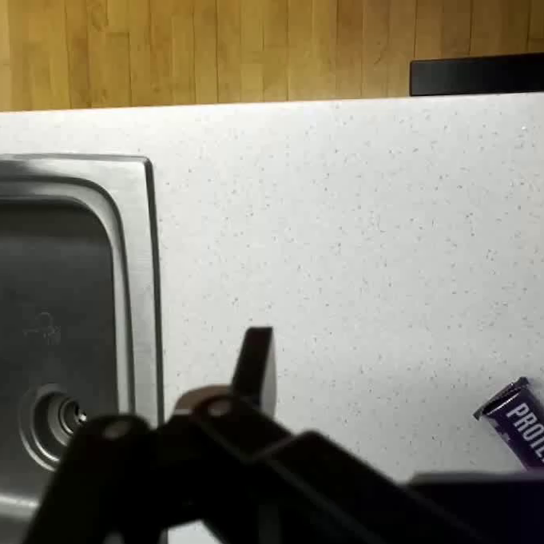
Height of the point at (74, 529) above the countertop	15.8 inches
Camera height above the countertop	18.4 inches
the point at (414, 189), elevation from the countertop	0.0 inches
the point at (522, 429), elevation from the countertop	0.7 inches
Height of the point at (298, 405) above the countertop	0.0 inches
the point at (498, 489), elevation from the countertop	14.8 inches
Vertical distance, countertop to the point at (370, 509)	15.5 inches
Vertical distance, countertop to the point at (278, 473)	15.3 inches
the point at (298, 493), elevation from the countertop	15.4 inches
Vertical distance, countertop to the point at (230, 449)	14.9 inches
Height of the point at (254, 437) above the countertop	14.7 inches
